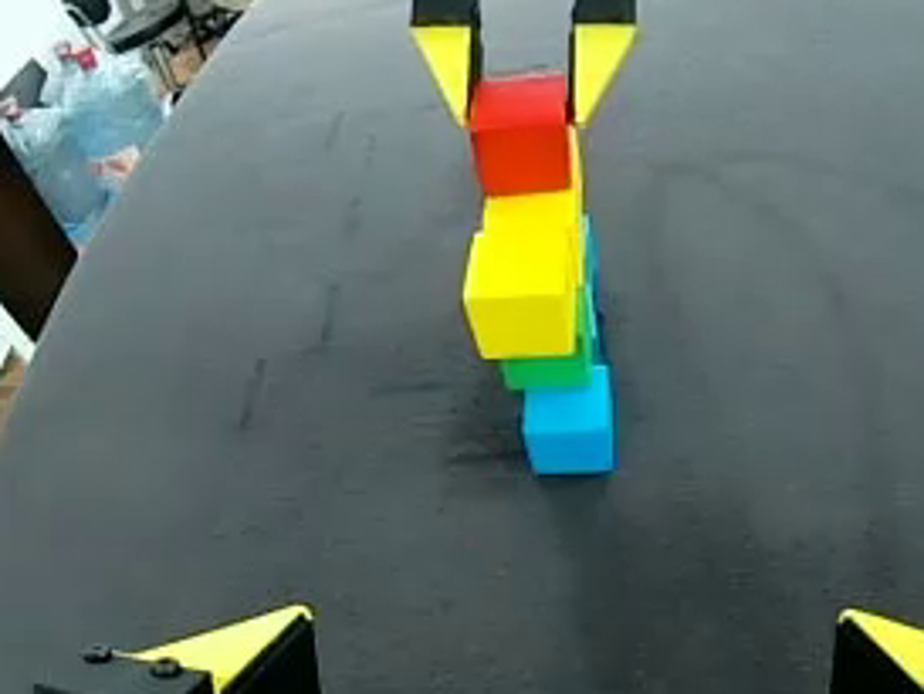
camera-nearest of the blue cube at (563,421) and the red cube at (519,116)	red cube
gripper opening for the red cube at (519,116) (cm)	3.1
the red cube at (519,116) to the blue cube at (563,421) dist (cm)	10.4
